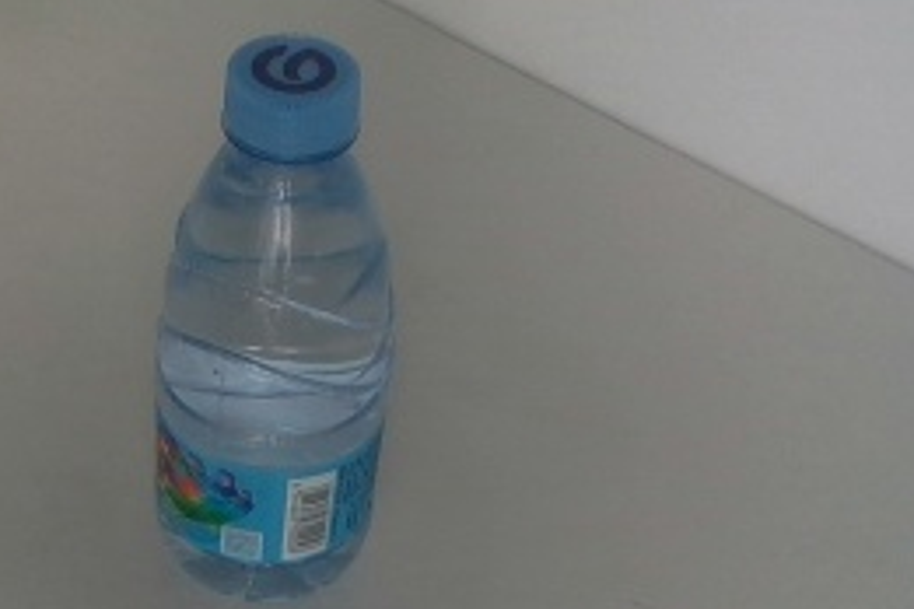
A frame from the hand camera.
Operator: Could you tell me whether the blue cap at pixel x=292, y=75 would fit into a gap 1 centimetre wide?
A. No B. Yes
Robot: A
